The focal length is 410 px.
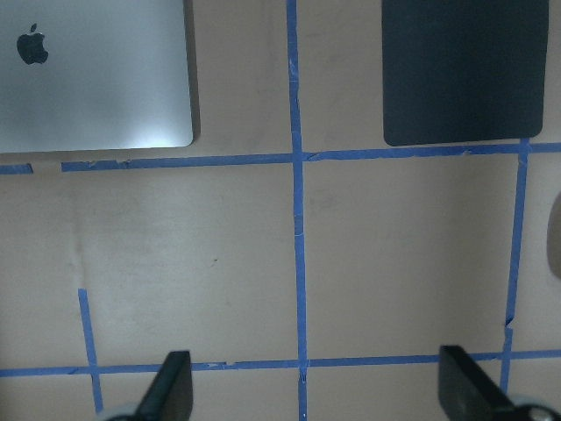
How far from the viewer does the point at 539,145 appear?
42.1cm

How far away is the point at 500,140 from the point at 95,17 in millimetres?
426

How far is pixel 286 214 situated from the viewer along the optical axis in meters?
0.437

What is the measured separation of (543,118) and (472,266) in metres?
0.170

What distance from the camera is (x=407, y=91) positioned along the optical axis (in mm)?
411

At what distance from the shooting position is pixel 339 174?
16.86 inches

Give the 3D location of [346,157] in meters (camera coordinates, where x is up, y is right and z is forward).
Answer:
(0.053, 0.064, 0.425)

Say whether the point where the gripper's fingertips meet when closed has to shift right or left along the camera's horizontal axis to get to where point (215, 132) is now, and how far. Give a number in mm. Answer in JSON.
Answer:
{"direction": "left", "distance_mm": 84}

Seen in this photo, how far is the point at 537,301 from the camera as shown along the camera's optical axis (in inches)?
17.95

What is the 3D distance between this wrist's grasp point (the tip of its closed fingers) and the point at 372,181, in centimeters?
29.5

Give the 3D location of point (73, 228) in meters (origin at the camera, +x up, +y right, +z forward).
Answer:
(-0.022, -0.231, 0.439)

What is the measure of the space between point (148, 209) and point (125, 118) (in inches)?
3.78

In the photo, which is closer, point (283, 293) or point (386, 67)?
point (386, 67)

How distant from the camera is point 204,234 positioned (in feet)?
1.447

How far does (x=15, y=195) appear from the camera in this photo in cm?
43.2

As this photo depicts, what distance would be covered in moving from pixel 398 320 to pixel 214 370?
0.221 metres

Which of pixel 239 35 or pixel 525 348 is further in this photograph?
pixel 525 348

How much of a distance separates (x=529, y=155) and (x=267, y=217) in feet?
0.927

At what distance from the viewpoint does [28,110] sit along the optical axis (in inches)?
16.13

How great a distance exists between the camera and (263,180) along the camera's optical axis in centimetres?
42.9

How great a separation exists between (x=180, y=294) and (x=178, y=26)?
0.921ft

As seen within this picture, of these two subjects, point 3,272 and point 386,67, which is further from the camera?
point 3,272

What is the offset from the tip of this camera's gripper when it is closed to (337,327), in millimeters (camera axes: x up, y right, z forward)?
(-77, 49, 303)

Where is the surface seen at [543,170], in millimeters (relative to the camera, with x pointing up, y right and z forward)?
(39, 272, 427)

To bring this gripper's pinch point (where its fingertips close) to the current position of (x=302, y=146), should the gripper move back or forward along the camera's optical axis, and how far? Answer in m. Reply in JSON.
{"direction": "forward", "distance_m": 0.263}
